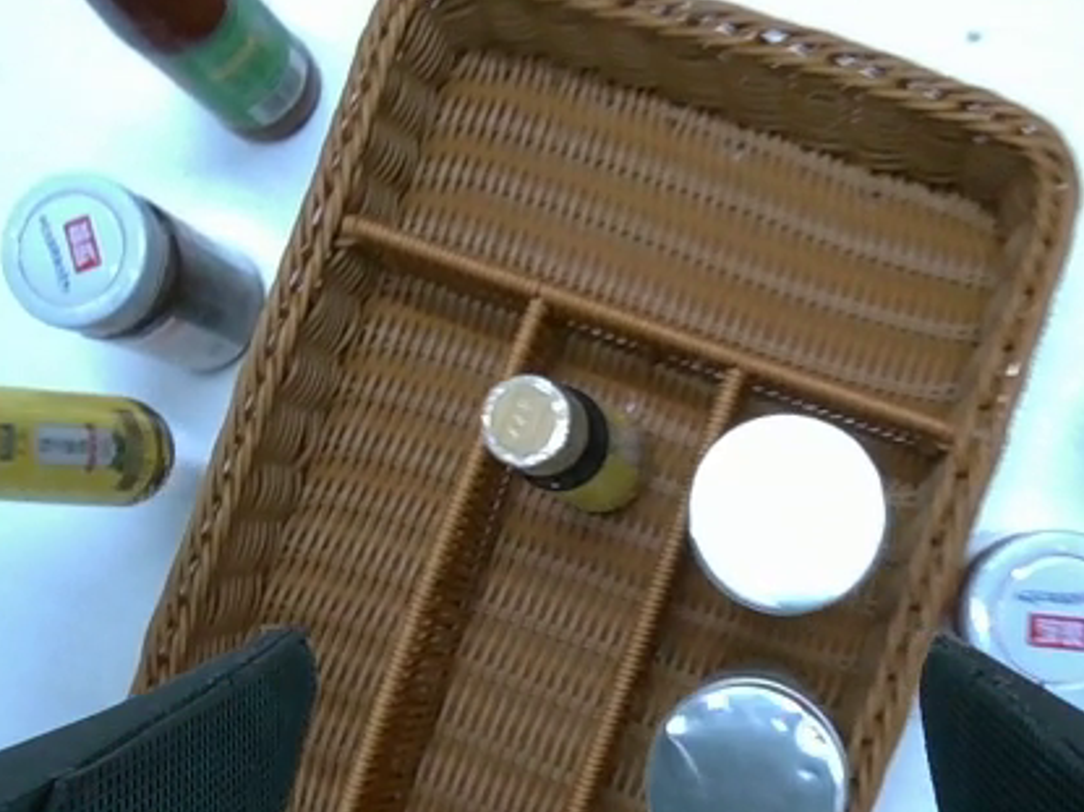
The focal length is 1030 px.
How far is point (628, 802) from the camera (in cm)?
44.8
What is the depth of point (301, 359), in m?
0.431
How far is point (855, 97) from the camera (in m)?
0.405
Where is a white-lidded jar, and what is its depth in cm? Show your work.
Pixel: (100, 265)
Endpoints: (109, 339), (153, 206)
Size in the image = √((153 − 109)² + (339 − 206)²) = 140 px
Actual size ≈ 5.5 cm
Distance from the camera = focal length × actual size / size in the image = 1030 × 5.5 / 140 = 40.5 cm
